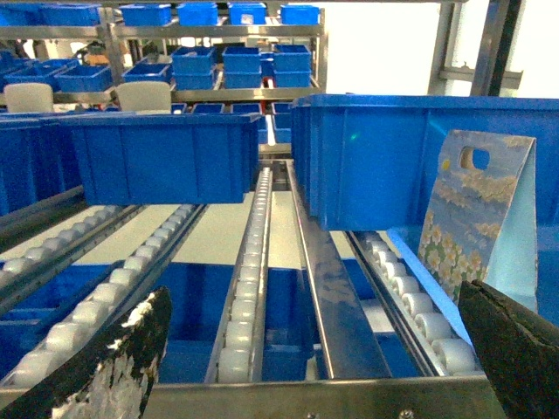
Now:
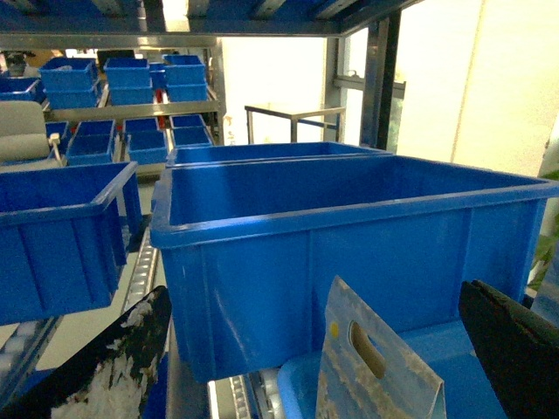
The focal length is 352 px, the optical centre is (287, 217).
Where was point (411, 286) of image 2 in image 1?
hidden
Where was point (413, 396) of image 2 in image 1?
[510, 161]
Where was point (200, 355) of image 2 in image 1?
[330, 205]
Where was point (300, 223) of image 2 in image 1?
[421, 102]
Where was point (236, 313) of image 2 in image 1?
[361, 174]
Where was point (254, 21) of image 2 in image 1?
out of view
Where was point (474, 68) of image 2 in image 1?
out of view
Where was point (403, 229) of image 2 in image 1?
[507, 124]
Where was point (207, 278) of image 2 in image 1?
[346, 138]
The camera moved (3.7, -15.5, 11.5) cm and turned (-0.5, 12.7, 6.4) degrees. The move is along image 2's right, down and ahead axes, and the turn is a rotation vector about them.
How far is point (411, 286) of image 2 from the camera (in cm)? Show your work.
In image 1: hidden, so can't triangulate
Depth by eye ≈ 39.1 cm
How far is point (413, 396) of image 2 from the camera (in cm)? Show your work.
In image 1: (510, 161)
Lens distortion: small
Without the rotation = (510, 161) rotated by (0.5, -12.7, -6.4) degrees = (406, 146)
Parallax in y = 146 − 396 = -250 px
Pixels from centre = 146 − 217 = -71 px
Depth = (focal length × move down − pixels from centre × move ahead) ÷ parallax = (352 × (-15.5) − (-71) × 11.5) ÷ (-250) = (-5456 − (-816.5)) ÷ (-250) = -4639.5 ÷ (-250) = 18.6 cm
